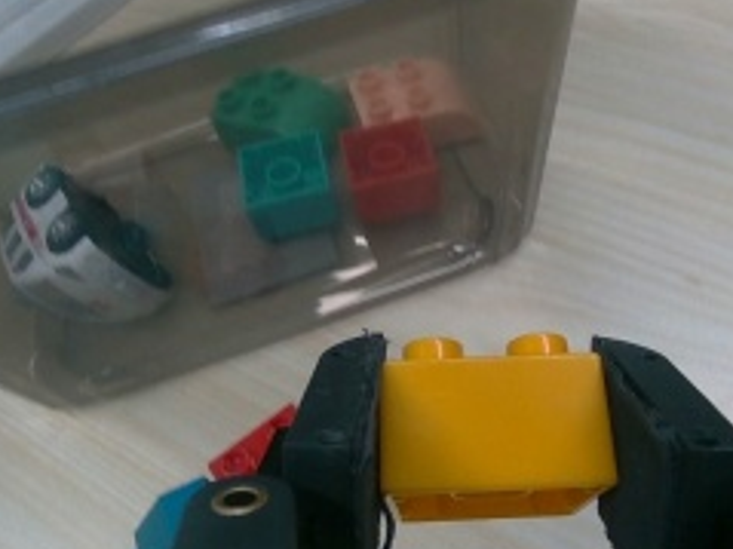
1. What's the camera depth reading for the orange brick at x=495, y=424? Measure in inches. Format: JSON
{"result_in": 3.7}
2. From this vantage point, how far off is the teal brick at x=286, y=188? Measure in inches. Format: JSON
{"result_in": 6.8}
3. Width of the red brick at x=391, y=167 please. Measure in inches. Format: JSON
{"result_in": 1.0}
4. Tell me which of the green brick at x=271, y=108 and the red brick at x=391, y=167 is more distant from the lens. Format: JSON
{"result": "red brick"}
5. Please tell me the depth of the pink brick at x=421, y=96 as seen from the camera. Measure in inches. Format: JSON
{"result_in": 6.3}
